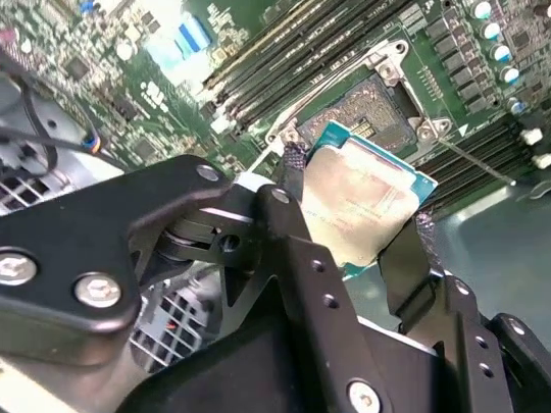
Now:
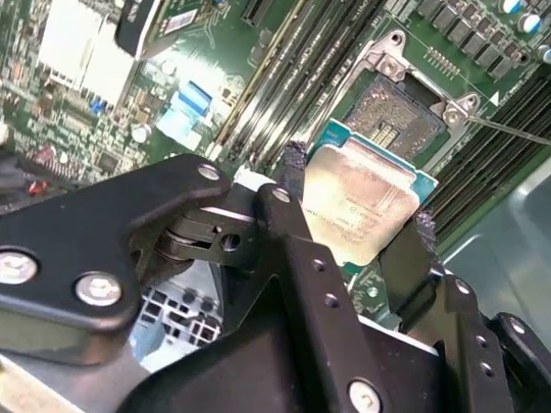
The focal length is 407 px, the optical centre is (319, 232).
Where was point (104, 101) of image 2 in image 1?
[97, 4]
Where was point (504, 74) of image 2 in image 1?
[477, 111]
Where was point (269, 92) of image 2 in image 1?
[271, 54]
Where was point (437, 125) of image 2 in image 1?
[409, 137]
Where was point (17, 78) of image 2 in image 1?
out of view
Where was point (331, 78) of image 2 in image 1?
[332, 62]
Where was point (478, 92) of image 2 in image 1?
[451, 119]
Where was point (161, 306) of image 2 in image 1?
hidden
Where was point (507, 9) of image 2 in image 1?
[497, 57]
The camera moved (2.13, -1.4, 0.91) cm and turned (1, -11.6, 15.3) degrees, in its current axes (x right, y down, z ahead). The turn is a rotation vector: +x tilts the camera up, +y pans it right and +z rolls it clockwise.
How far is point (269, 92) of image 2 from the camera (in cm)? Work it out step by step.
Same point in image 1: (271, 54)
Lens distortion: small
Corrected for the turn = (271, 54) rotated by (-1, 11.6, -15.3) degrees = (309, 73)
Parallax in x = 309 - 269 = 40 px
Pixels from centre = 309 - 319 = -10 px
Depth = (focal length * move right - pixels from centre * move ahead) / parallax = (407 * 2.13 - (-10) * 0.91) / 40 = (866.91 - (-9.1)) / 40 = 876.01 / 40 = 21.9 cm
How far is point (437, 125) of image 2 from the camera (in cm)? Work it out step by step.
Same point in image 1: (409, 137)
Lens distortion: small
Corrected for the turn = (409, 137) rotated by (-1, 11.6, -15.3) degrees = (469, 106)
Parallax in x = 469 - 437 = 32 px
Pixels from centre = 469 - 319 = 150 px
Depth = (focal length * move right - pixels from centre * move ahead) / parallax = (407 * 2.13 - 150 * 0.91) / 32 = (866.91 - 136.5) / 32 = 730.41 / 32 = 22.8 cm
